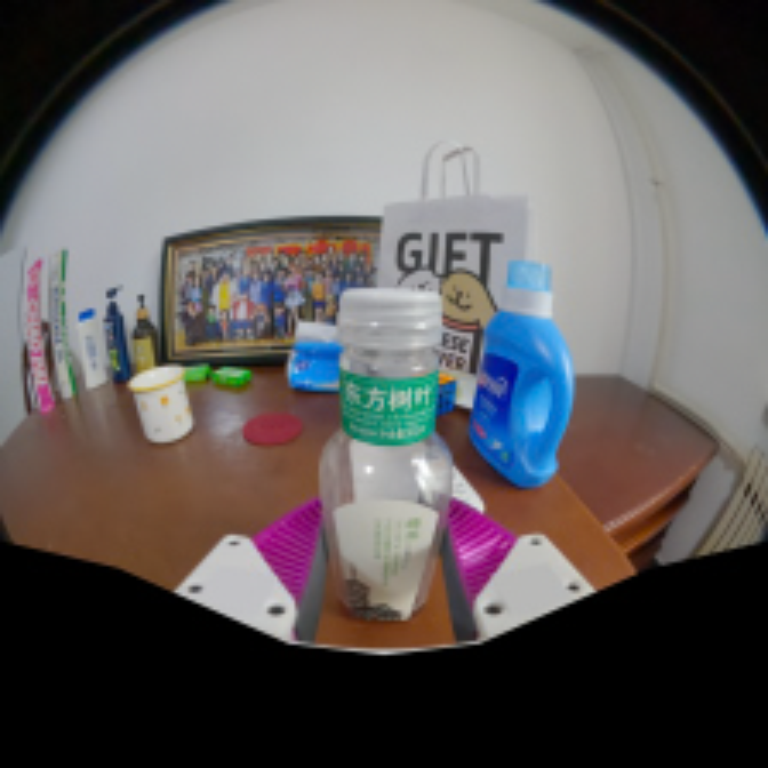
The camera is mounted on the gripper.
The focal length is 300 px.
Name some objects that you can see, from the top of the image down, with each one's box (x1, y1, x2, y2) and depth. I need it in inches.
white paper gift bag: [377, 141, 528, 408]; 16.2 in
framed group photo: [161, 216, 381, 363]; 24.3 in
blue detergent bottle: [470, 261, 573, 487]; 11.6 in
amber pump bottle: [134, 295, 158, 374]; 20.4 in
blue tissue pack: [288, 339, 343, 391]; 20.7 in
green box: [185, 363, 213, 381]; 22.1 in
white cup: [127, 367, 192, 442]; 12.0 in
green box: [213, 367, 254, 387]; 21.2 in
red round coaster: [243, 411, 302, 446]; 15.4 in

